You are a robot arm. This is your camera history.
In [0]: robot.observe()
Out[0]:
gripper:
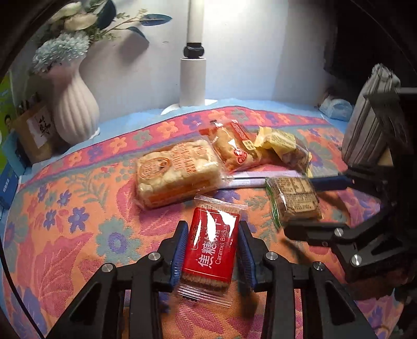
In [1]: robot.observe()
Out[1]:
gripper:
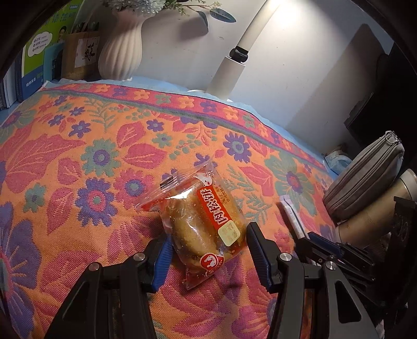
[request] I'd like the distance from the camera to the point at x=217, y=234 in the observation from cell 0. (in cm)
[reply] around 10.9 cm
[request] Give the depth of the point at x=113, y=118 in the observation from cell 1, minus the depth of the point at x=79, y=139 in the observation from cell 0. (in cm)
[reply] -4.0 cm
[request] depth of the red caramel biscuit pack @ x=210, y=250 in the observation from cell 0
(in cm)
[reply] around 10.2 cm
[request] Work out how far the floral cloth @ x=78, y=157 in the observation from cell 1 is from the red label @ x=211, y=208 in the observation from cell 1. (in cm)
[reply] around 13.8 cm
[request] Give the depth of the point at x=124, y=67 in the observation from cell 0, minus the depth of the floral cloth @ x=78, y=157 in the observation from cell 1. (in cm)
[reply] 10.5 cm
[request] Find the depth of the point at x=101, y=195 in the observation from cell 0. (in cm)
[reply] around 14.7 cm
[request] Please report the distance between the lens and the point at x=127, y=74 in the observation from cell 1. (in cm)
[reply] around 23.4 cm
